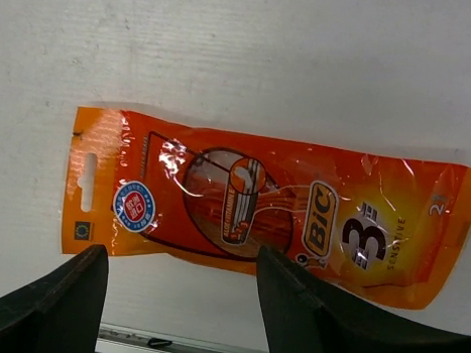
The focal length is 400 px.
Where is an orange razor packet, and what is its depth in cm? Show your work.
Location: (376, 225)
Endpoints: (68, 177), (464, 241)
Size in the image = √((464 - 68)² + (241 - 177)²) = 401 px
True size ≈ 18.7 cm
Distance = focal length · true size / size in the image = 400 · 18.7 / 401 = 18.7 cm
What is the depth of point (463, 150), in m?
0.183
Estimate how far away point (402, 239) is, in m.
0.179
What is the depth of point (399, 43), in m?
0.178
